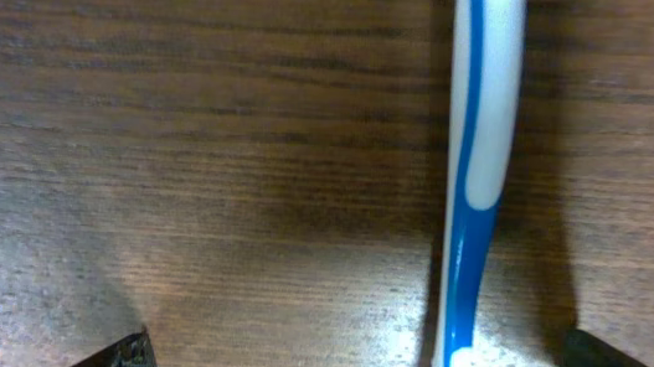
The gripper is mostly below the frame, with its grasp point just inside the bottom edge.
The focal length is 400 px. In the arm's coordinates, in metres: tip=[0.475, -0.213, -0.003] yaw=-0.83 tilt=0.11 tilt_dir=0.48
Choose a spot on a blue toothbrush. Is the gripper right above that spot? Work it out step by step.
Blue toothbrush: pixel (489, 6)
Where the gripper would land: (345, 348)
Gap right in the image ≈ 0.023 m
Gap up in the image ≈ 0.074 m
Image right, in the arm's axes = (cos(yaw), sin(yaw)) = (cos(-0.83), sin(-0.83)) = (0.675, -0.738)
Image up, in the arm's axes = (-sin(yaw), cos(yaw)) = (0.738, 0.675)
Move = gap right × image right + gap up × image up = 0.023 × (0.675, -0.738) + 0.074 × (0.738, 0.675) = (0.070, 0.033) m
Target = tip + move = (0.475, -0.213) + (0.070, 0.033) = (0.545, -0.180) m
Length of the move = √(0.070² + 0.033²) = 0.077 m
Lined up (within 0.02 m)? 0.077 ≥ 0.02, so no
